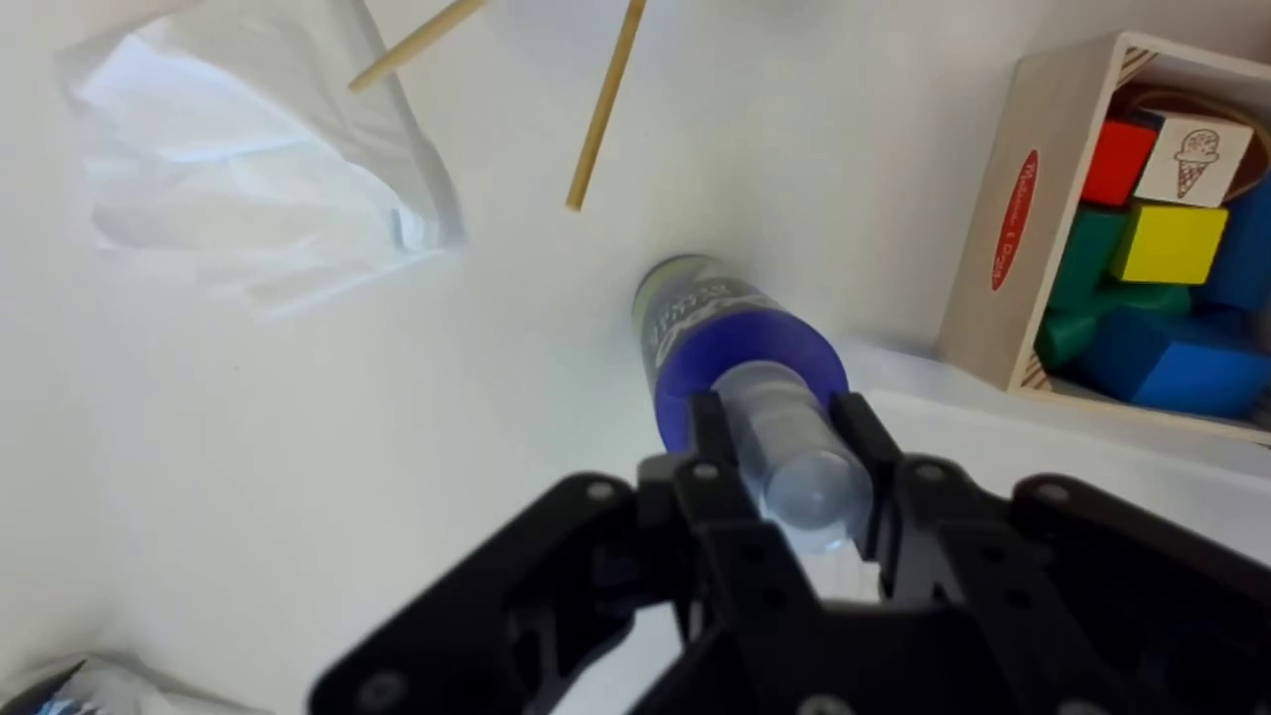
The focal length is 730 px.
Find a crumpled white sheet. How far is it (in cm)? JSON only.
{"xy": [248, 188], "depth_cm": 29.7}
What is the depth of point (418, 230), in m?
0.310
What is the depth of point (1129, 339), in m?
0.308
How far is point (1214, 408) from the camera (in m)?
0.308
